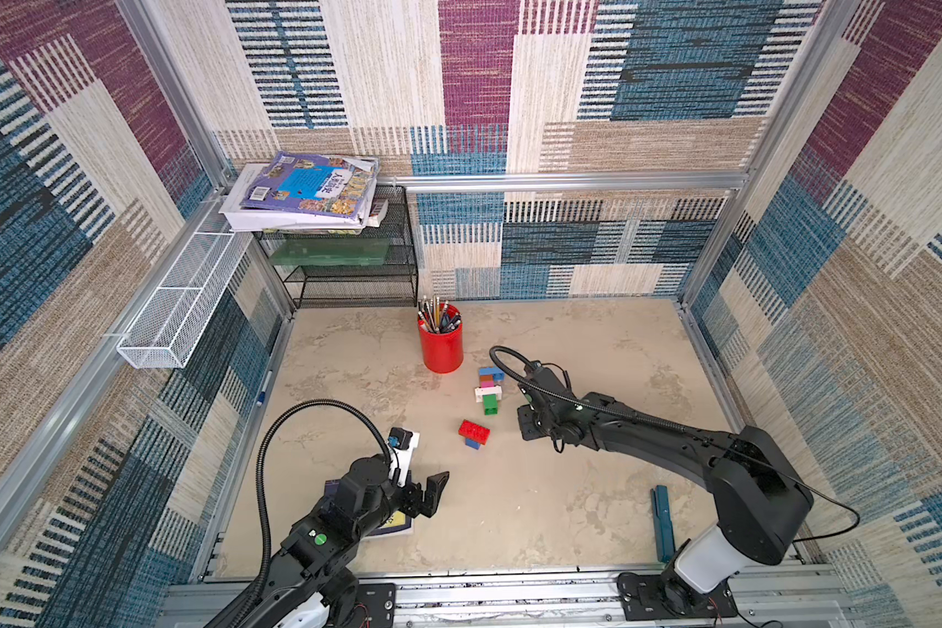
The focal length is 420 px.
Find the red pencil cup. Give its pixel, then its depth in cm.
(443, 353), 103.1 cm
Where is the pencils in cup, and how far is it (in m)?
(435, 316), 1.025 m
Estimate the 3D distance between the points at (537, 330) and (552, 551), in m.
0.569
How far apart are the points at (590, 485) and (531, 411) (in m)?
0.233
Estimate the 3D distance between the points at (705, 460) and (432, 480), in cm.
41.1
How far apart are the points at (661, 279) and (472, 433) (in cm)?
74.5
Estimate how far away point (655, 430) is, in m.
0.551
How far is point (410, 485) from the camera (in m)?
0.691
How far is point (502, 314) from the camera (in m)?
1.207
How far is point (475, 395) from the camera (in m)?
1.000
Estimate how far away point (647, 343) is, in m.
1.138
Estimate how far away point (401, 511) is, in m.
0.714
